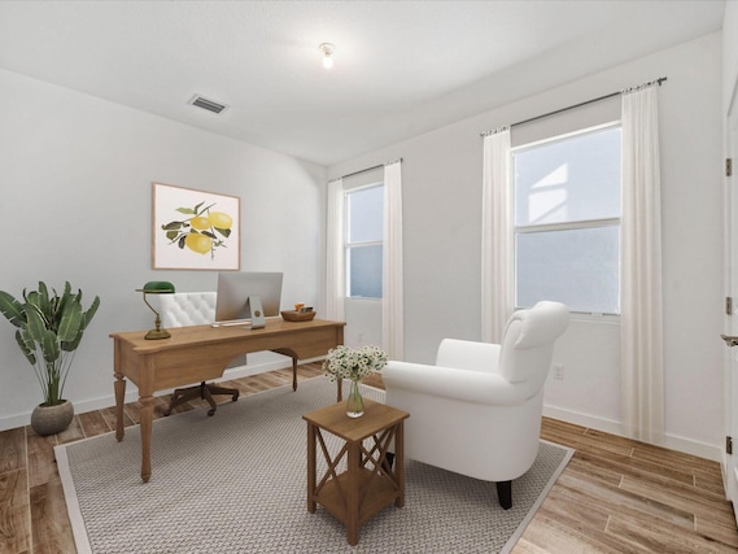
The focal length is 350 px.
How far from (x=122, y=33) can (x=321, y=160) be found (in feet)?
9.14

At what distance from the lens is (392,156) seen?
429cm

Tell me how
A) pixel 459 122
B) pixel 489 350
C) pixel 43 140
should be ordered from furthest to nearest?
pixel 459 122 > pixel 43 140 > pixel 489 350

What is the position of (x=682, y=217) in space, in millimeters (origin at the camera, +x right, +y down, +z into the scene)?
(2170, -414, 2419)

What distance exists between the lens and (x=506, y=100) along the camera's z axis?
321 centimetres

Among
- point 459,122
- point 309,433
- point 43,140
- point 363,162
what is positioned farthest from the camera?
point 363,162

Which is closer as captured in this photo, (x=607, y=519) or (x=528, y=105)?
(x=607, y=519)

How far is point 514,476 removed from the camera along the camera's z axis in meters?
1.74

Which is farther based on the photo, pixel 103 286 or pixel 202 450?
pixel 103 286

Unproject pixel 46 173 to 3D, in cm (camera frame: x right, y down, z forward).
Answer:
(-268, -86, 288)

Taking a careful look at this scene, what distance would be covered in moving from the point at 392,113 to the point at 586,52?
1.64 metres

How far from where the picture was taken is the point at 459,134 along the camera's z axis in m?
3.64

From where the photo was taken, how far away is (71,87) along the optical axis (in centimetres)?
296

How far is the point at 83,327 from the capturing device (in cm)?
264

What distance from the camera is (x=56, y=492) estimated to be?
190cm

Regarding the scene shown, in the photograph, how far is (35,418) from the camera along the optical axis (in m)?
2.54

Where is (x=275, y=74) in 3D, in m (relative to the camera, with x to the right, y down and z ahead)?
(-0.75, -1.62, 2.78)

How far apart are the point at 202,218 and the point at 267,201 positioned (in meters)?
0.88

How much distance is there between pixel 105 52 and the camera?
2499 mm

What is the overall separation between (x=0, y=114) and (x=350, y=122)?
2863 millimetres

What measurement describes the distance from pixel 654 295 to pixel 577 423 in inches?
45.5

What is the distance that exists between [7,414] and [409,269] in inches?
148
